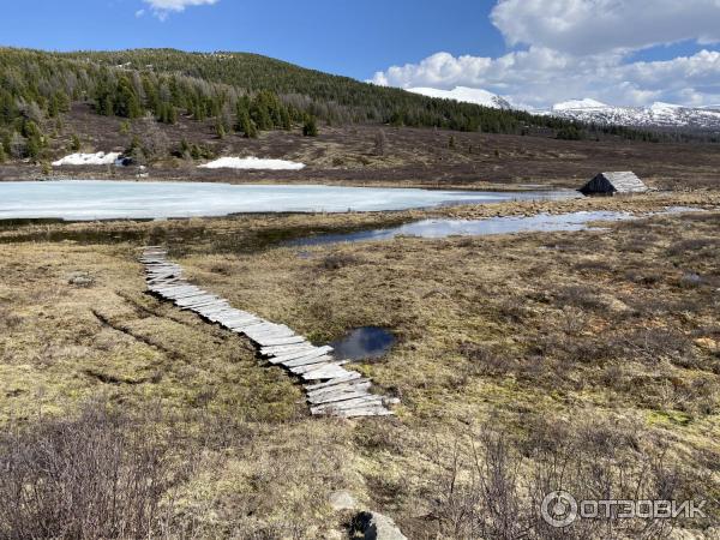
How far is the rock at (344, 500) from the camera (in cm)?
585.4
